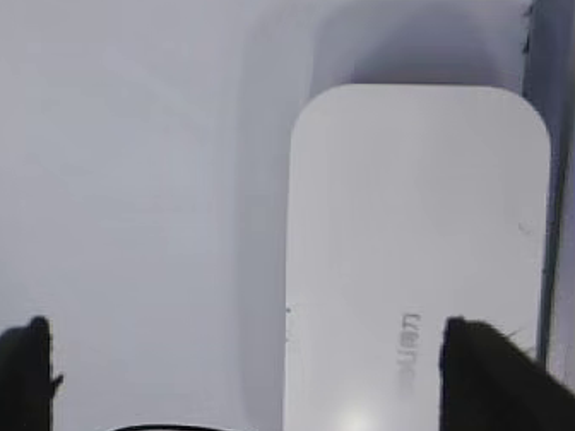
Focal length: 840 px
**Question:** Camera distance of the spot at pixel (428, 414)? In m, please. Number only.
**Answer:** 0.205

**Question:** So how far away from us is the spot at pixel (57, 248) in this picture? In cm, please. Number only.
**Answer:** 23.6

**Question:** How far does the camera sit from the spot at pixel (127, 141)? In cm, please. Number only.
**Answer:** 22.5

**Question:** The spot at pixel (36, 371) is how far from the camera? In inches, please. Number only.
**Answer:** 4.4

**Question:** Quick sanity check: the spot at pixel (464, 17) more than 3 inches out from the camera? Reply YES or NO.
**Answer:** YES.

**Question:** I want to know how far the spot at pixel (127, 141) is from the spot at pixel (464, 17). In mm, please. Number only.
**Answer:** 93

